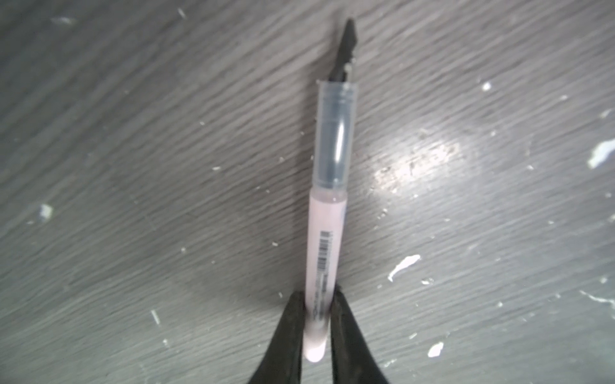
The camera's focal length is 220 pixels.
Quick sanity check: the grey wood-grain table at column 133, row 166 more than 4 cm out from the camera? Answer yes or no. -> Yes.
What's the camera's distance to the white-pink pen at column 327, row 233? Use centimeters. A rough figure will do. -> 7 cm.
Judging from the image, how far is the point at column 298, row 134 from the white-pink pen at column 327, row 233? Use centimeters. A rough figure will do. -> 3 cm.
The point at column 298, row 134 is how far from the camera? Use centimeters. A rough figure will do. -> 7 cm.
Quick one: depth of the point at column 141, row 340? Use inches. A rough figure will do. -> 4 in.
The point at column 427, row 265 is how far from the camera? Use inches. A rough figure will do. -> 4 in.
